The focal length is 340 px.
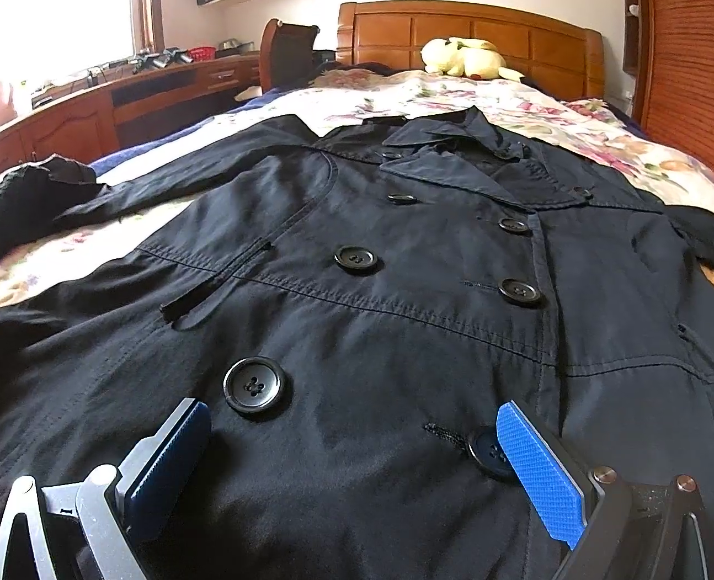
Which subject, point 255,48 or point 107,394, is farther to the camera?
point 255,48

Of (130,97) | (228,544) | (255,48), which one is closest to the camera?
(228,544)

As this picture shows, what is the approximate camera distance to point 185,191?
298 mm

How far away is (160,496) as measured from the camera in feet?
0.204

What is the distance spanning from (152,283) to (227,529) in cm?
12.4

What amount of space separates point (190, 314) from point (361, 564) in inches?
4.28

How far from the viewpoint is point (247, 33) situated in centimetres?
165.0

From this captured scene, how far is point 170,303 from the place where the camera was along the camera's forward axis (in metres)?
0.129

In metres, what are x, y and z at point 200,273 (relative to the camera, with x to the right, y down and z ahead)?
(-0.075, -0.008, 0.153)

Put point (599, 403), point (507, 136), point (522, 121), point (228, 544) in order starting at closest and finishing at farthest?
point (228, 544)
point (599, 403)
point (507, 136)
point (522, 121)

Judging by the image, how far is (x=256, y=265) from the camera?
0.513ft

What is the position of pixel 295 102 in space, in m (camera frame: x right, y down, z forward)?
(-0.194, -0.601, 0.977)

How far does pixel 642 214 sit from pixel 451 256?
215mm

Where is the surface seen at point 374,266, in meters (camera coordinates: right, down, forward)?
(0.008, -0.010, 0.156)

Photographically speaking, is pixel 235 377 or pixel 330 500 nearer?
pixel 330 500

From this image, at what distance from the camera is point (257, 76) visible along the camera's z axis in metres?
1.604

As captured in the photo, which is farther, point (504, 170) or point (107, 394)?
point (504, 170)

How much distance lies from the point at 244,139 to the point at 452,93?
1078 mm

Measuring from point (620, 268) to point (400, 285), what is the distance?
139 millimetres

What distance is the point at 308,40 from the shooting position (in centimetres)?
122.7

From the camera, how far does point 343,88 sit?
1.213 meters

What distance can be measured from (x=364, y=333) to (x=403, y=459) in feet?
0.159

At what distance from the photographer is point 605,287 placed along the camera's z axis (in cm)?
14.7
